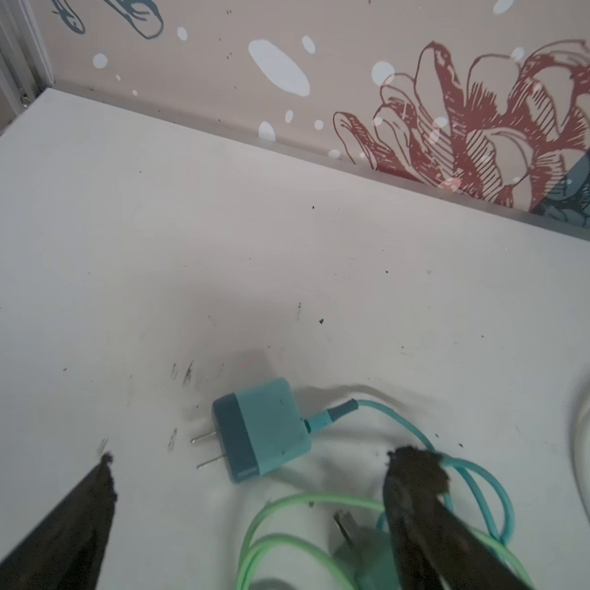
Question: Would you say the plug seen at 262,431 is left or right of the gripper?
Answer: To bring the tool in line with the plug seen at 262,431, nudge it right.

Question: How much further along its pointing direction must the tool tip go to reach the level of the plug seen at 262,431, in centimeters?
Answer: The fingertips would draw level with the plug seen at 262,431 after a forward move of 6.5 centimeters.

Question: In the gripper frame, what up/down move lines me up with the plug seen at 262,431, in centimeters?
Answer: The TCP, moving up or down in the gripper's own frame to center on the plug seen at 262,431, needs to go 5.6 centimeters down.

